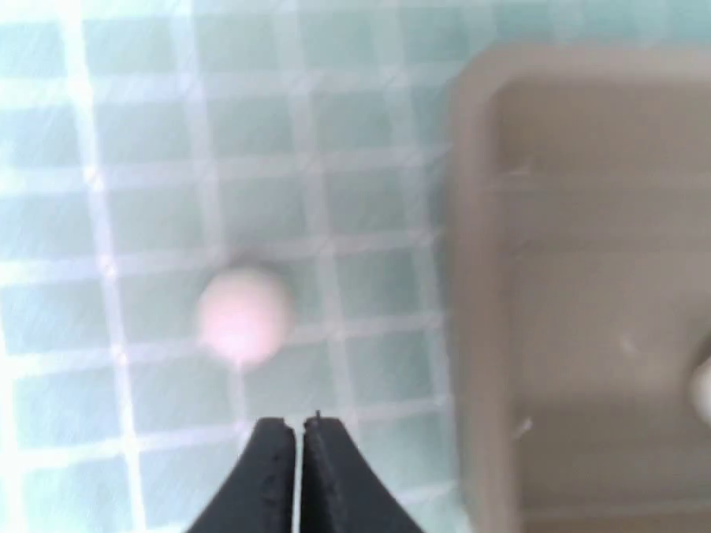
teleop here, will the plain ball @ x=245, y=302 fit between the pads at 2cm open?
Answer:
No.
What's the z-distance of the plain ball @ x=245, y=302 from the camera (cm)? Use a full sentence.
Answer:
The plain ball @ x=245, y=302 lies at roughly 29.4cm from the camera.
